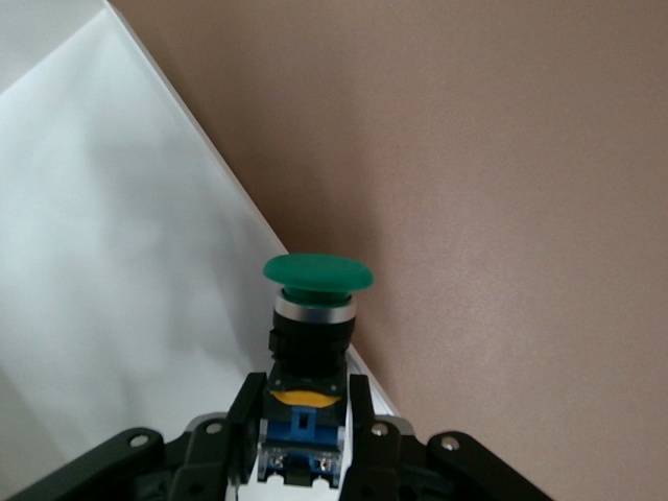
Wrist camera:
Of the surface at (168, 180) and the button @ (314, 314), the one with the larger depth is the surface at (168, 180).
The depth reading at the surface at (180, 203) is 18 centimetres.
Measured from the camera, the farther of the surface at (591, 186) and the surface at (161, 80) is the surface at (591, 186).
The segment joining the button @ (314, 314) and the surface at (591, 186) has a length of 19 centimetres.
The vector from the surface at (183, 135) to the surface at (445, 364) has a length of 19 centimetres.
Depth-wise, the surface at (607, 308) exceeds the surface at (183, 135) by 5 centimetres.
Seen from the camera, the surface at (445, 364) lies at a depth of 24 centimetres.
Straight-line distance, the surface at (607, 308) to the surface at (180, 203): 24 centimetres.
